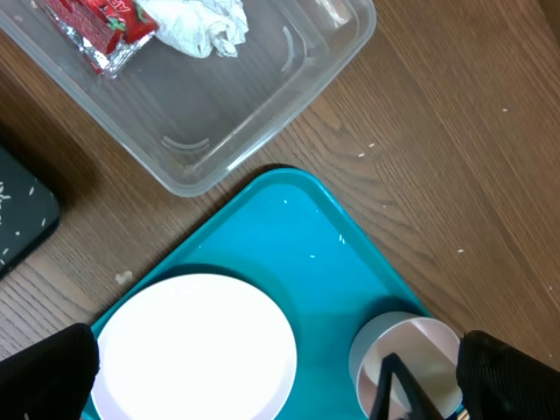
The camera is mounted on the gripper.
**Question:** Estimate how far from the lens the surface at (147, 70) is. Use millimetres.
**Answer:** 314 millimetres

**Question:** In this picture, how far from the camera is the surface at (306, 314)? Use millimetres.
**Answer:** 383 millimetres

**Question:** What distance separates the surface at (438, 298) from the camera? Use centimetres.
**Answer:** 42.3 centimetres

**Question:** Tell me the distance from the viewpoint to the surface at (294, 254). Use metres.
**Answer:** 0.370 metres

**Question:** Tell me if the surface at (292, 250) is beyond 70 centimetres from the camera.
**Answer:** Nope

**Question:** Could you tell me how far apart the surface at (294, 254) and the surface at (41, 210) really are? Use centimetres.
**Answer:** 22.1 centimetres

